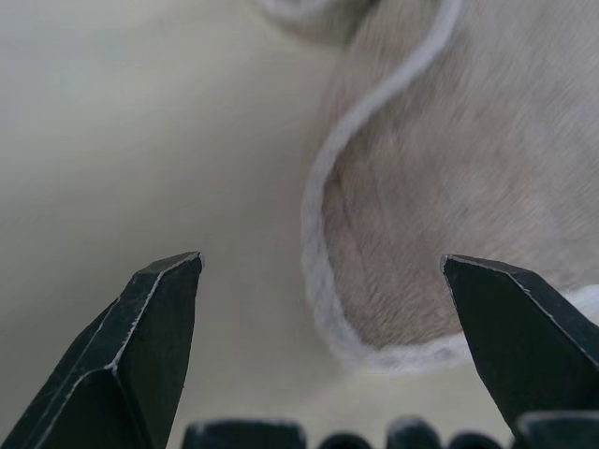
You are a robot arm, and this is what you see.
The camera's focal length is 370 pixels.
Give an estimate of the distance between the surface at x=521, y=98 and the surface at x=518, y=317. Use cm.
Around 10.4 centimetres
Give an estimate of the distance between the surface at x=295, y=36 and the surface at x=345, y=63. Use cm.
Around 2.5 centimetres
Give an estimate of the distance between the surface at x=146, y=355 and the surface at x=465, y=310. Use cm.
Around 7.3 centimetres
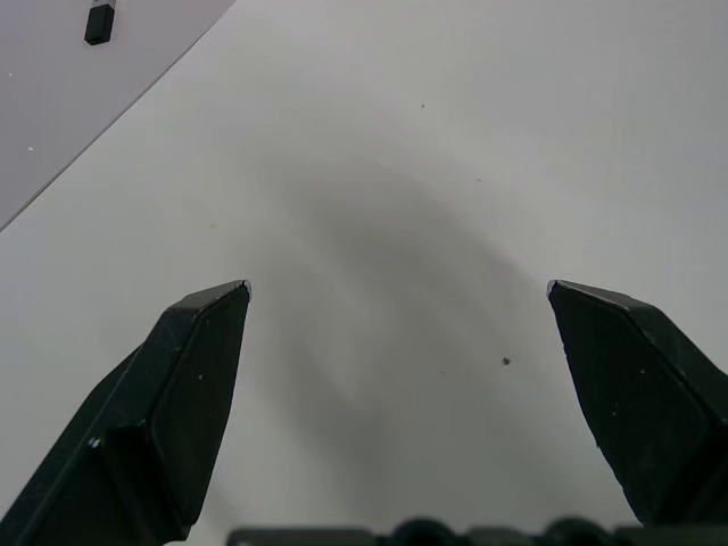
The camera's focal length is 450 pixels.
Give an estimate of the distance between the surface at x=127, y=105 and the surface at x=329, y=167. Use cm.
Around 13.7 centimetres
Give an estimate of the distance between the surface at x=159, y=474 and the surface at x=416, y=94. Use cm.
Around 16.8 centimetres
Give an estimate of the distance between the surface at x=644, y=412 and the surface at x=221, y=236. Use cm.
Around 16.4 centimetres
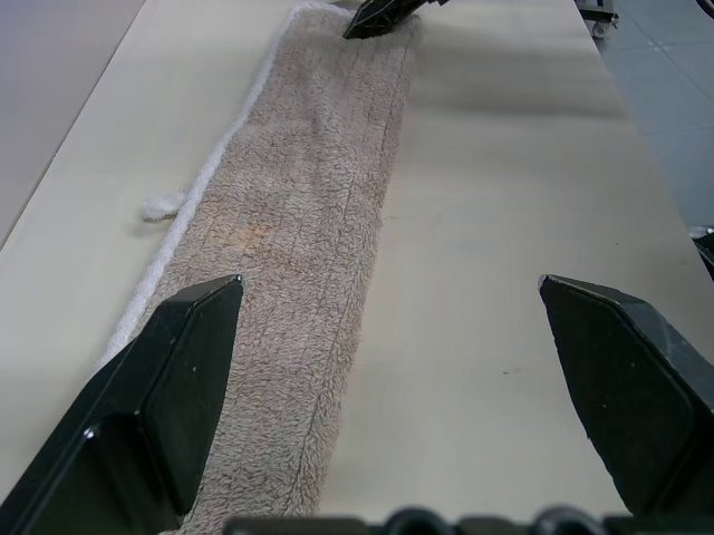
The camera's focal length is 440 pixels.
Give an estimate of the distance between the surface at x=147, y=61 and the surface at x=142, y=187. Use cm.
Around 14.1 centimetres
Give an estimate of the distance between the surface at x=654, y=468 and the surface at x=155, y=29. Use cm.
Around 43.0 centimetres
Give an estimate of the distance between the surface at x=290, y=22 and the surface at x=85, y=321. Use cm.
Around 28.5 centimetres
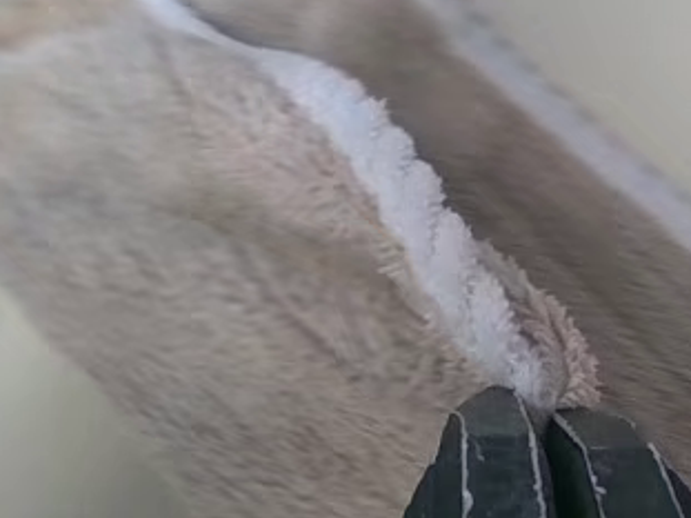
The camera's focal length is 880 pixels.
Give an estimate of the distance between the surface at x=481, y=3 and the surface at x=554, y=18. Use cm.
Around 1.7 centimetres
Give an estimate of the distance between the surface at x=623, y=207 and the surface at x=572, y=232. Use cm.
Around 1.2 centimetres
Give an estimate of the distance between the surface at x=534, y=225 and the surface at x=298, y=441. Use cm.
Around 6.7 centimetres
